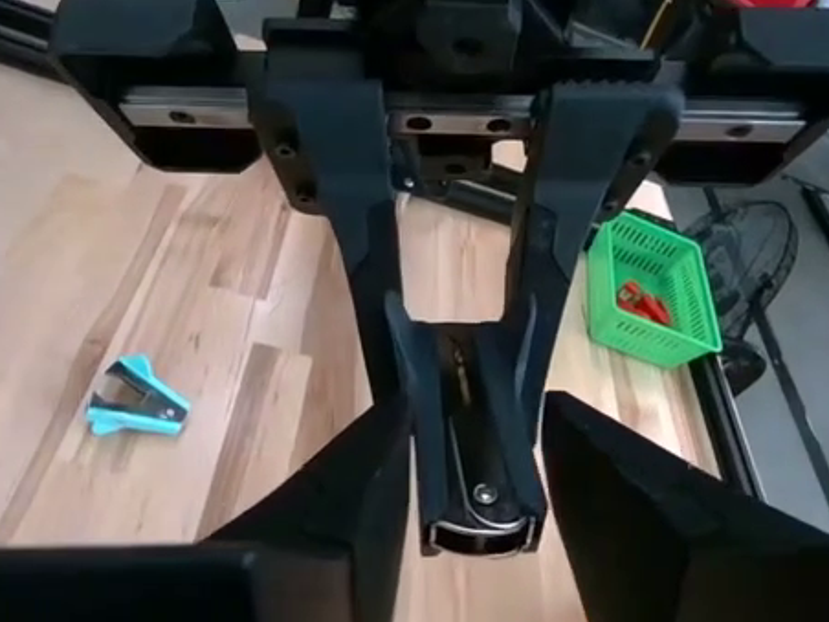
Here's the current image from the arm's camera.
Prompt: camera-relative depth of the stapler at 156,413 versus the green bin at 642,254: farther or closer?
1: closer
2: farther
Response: 1

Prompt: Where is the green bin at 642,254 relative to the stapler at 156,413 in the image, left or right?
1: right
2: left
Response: 1

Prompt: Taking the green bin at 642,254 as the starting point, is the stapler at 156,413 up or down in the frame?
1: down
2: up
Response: 1

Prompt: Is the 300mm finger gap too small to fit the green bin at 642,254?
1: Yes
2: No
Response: 2

